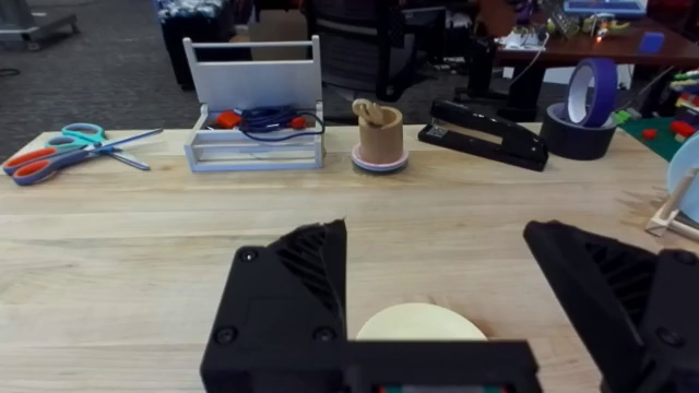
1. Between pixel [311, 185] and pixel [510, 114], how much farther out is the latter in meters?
roughly 1.12 m
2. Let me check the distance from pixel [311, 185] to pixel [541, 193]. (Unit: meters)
roughly 0.29 m
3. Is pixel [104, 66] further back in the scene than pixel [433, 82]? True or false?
true
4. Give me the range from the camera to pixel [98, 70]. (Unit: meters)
roughly 3.66 m
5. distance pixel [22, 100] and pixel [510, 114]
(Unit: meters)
roughly 3.57 m
